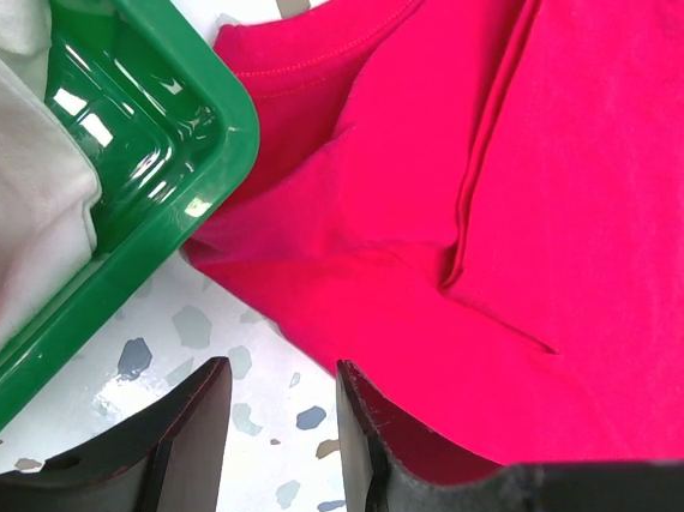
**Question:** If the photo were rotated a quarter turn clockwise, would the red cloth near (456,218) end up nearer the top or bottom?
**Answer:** bottom

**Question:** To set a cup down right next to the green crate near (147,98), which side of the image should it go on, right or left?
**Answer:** left

